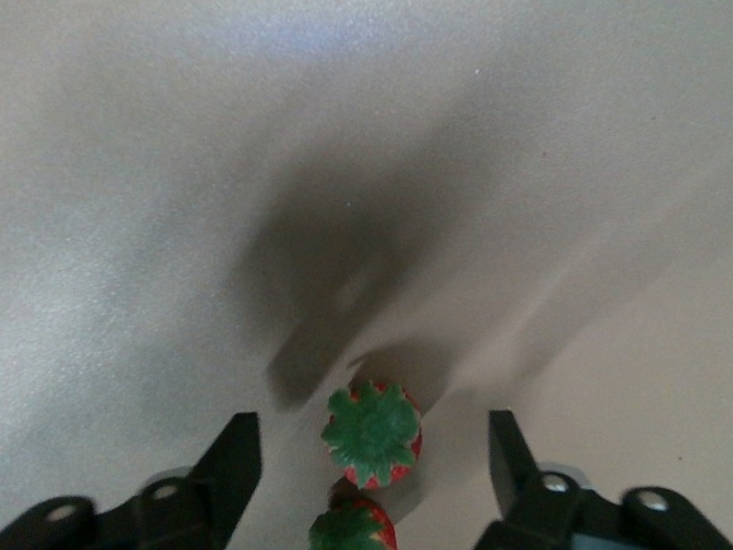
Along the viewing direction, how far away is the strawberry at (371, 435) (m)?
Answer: 0.145
